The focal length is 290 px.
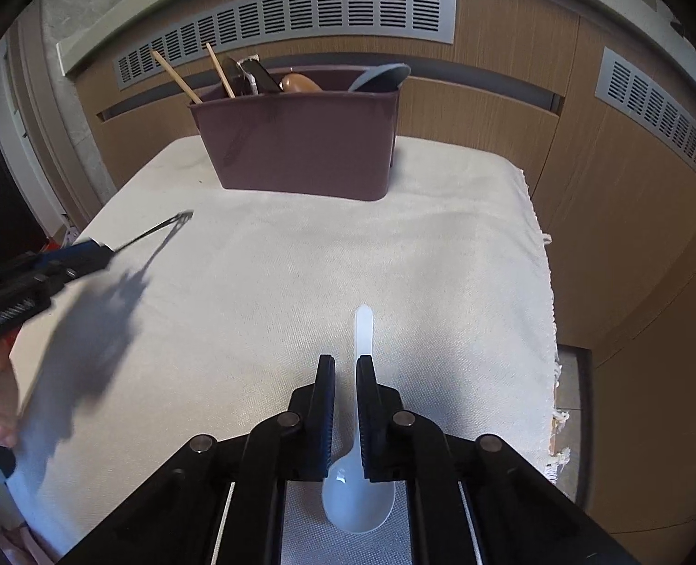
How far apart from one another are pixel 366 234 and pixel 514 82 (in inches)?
10.63

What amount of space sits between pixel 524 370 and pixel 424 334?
68 millimetres

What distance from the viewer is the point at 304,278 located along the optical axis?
19.3 centimetres

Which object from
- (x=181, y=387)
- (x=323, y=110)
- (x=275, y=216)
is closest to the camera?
(x=181, y=387)

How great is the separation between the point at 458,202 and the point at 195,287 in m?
0.232

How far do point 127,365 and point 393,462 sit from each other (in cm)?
18.9

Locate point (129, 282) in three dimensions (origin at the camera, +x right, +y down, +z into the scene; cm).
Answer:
(-19.5, -0.1, 20.0)

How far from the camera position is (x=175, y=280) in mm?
198

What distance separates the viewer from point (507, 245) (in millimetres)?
201

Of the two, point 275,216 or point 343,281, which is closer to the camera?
point 343,281

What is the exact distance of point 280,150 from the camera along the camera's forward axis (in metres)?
0.218

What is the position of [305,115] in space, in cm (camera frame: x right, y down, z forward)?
(-3.1, -12.4, 18.4)

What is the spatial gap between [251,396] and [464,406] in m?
0.117

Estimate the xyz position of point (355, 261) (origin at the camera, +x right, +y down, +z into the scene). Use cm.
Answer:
(0.6, -1.5, 20.0)

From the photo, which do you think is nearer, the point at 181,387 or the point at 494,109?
the point at 181,387

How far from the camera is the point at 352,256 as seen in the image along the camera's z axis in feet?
0.667

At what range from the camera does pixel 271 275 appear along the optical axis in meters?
0.196

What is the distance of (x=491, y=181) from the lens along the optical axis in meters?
0.259

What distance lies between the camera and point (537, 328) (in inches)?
6.24

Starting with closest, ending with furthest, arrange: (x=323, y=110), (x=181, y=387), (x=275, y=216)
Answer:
1. (x=181, y=387)
2. (x=323, y=110)
3. (x=275, y=216)

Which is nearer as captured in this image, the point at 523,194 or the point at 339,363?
the point at 339,363

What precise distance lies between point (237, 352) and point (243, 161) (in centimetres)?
17.4

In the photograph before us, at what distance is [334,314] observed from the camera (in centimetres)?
17.5
